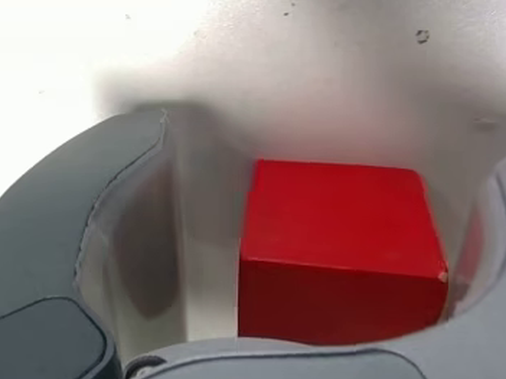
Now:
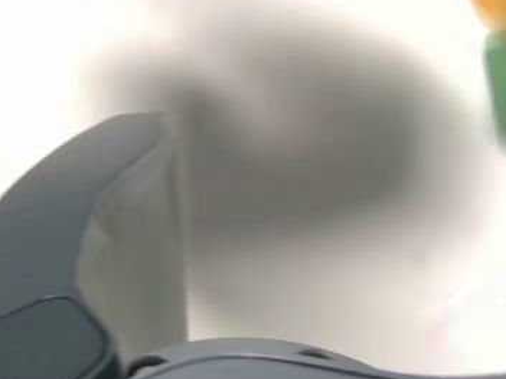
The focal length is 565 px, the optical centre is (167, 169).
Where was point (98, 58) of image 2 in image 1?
hidden
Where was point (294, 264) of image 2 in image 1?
out of view
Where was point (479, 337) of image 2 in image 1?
out of view
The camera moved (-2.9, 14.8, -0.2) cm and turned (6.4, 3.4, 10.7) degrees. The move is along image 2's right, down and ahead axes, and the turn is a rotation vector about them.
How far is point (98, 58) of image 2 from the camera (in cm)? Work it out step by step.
In image 1: hidden, so can't triangulate
Depth: about 20.2 cm
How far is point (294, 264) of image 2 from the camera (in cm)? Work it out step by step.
In image 1: out of view, so can't triangulate
Depth: about 23.9 cm
